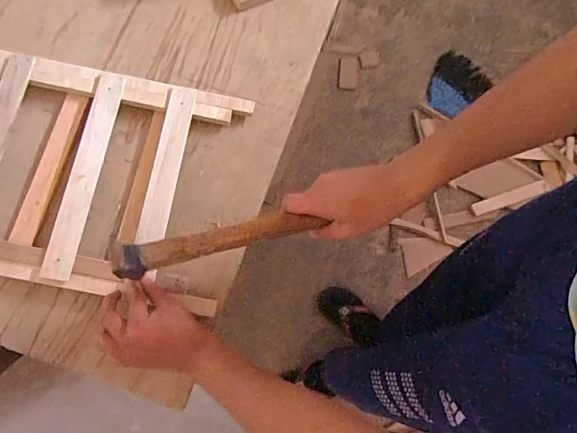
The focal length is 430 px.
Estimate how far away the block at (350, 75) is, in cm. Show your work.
Edges: (350, 56), (346, 90)
True size ≈ 12.2 cm
Size in the image = √((350 - 346)² + (90 - 56)²) = 34 px
Depth = focal length · true size / size in the image = 430 · 12.2 / 34 = 154.3 cm
